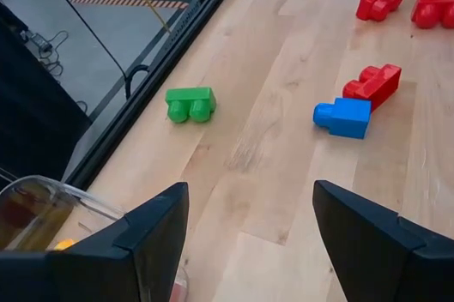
Seen from the wrist camera, the long red block at pixel x=376, y=86 is offset from the fingertips by 163 millimeters to the right.
The forward offset of the long red block at pixel x=376, y=86 from the gripper's fingertips along the gripper's axis is 228 millimeters.
Looking through the wrist camera, the vertical separation between the gripper's forward line and the long red block at pixel x=376, y=86 is 16 millimeters up.
